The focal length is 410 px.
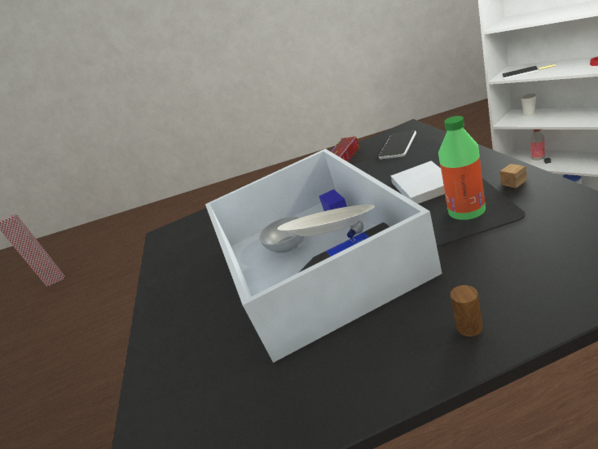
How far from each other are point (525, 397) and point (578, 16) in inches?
55.17

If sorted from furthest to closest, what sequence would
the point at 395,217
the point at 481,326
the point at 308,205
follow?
1. the point at 308,205
2. the point at 395,217
3. the point at 481,326

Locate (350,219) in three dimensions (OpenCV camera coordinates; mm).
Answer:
(81, -8, 649)

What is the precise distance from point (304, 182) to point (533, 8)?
1.593m

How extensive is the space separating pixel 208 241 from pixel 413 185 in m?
0.508

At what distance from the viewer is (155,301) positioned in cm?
87.2

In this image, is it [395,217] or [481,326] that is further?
[395,217]

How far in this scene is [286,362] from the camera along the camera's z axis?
613mm

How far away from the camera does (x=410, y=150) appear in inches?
42.38

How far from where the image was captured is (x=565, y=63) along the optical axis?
1.821 m

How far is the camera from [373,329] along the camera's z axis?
61.1 cm

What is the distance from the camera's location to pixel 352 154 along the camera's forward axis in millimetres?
1163

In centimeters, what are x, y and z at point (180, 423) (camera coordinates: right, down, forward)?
(-16.9, 28.3, 58.1)

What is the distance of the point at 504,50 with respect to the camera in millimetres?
1985

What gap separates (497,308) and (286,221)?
0.462 m

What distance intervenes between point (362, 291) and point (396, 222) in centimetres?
16.1

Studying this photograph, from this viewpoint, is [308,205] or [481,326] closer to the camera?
[481,326]

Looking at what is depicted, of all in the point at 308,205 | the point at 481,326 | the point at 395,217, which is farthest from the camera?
the point at 308,205

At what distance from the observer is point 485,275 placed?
62.9cm

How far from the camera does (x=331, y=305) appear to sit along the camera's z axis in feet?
2.003

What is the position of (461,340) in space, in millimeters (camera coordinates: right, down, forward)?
(215, 153, 547)

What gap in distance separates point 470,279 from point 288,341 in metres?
0.293
